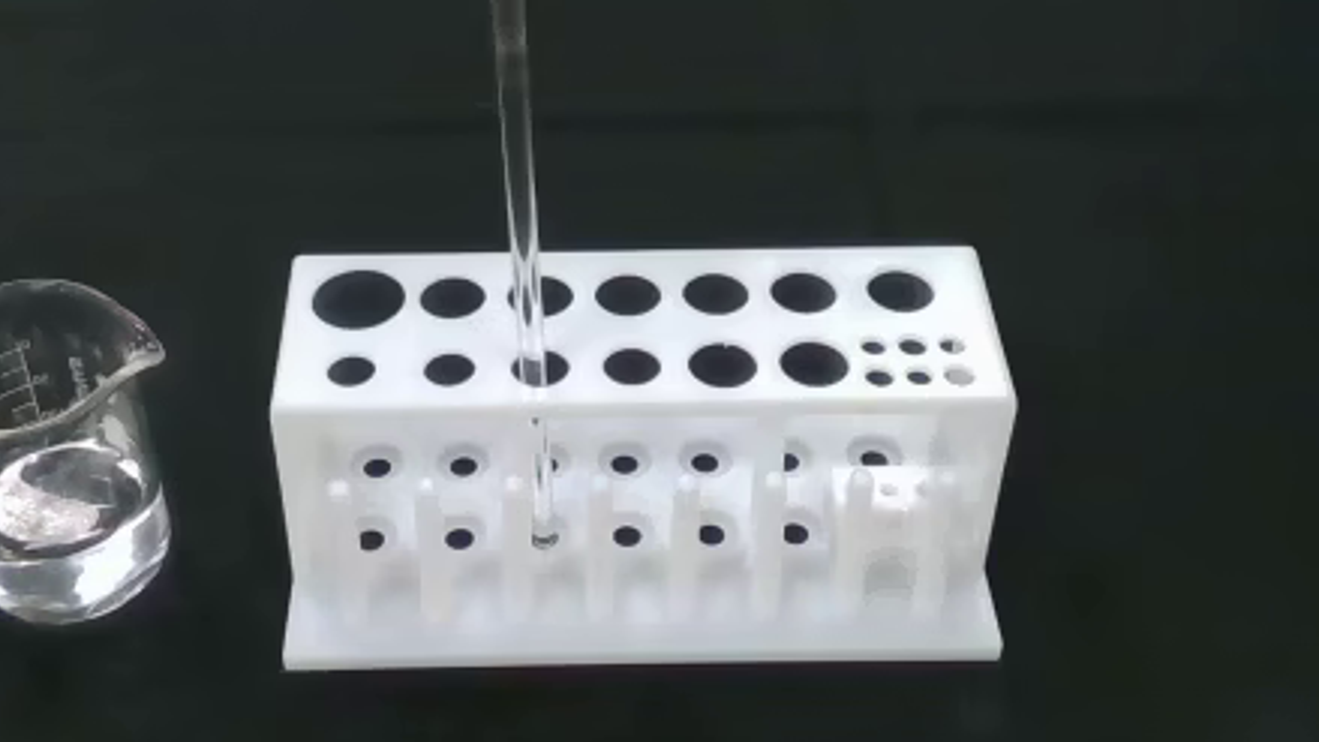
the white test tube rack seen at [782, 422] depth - 561 millimeters
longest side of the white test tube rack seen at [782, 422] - 226 millimeters
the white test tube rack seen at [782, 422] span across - 132 millimeters
